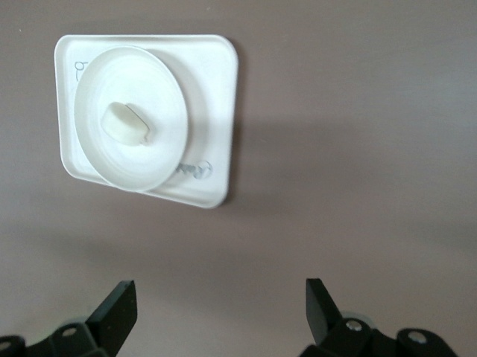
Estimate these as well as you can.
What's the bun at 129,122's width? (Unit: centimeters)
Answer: 7 cm
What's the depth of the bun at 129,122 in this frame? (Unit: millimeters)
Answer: 397 mm
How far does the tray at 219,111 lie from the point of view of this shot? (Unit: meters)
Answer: 0.38 m
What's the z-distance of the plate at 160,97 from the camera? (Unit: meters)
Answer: 0.40 m
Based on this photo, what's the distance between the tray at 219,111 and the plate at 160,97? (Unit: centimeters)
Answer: 9 cm
